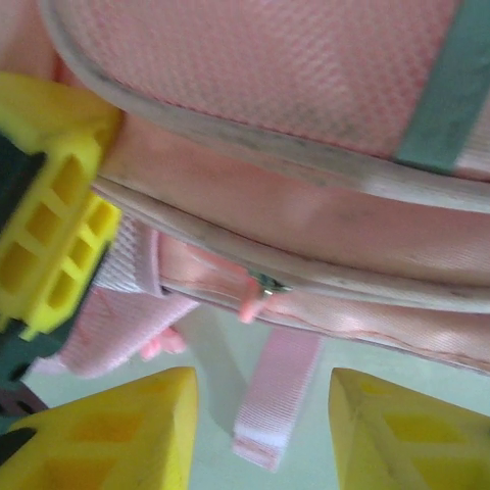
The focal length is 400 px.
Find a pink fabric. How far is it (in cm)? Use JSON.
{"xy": [267, 413], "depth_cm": 20.6}
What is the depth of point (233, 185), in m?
0.10
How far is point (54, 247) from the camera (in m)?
0.10
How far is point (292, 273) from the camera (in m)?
0.10
